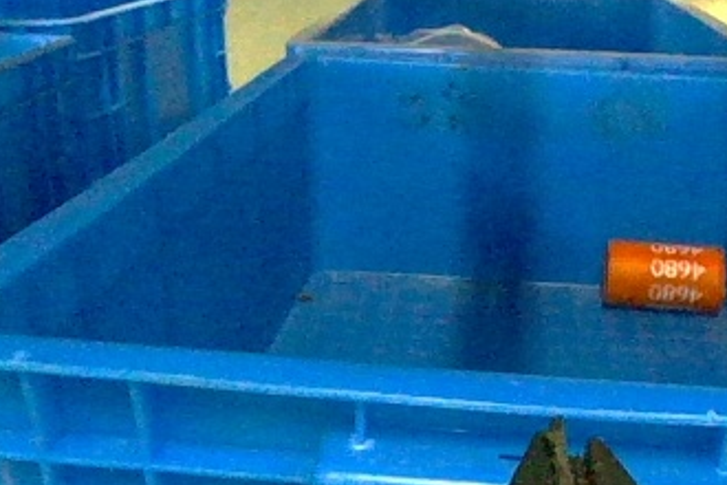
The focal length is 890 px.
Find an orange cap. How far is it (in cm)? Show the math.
Location: (650, 274)
Endpoints: (607, 272), (726, 280)
Size in pixels = sqrt((726 - 607)**2 + (280 - 272)**2) = 119 px
Actual size ~ 7.8 cm
Depth = focal length * actual size / size in pixels = 890 * 7.8 / 119 = 58.3 cm
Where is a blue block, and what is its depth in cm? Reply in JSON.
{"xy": [150, 51], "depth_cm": 82.0}
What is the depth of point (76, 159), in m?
0.661
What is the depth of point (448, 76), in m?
0.588
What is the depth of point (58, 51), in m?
0.610
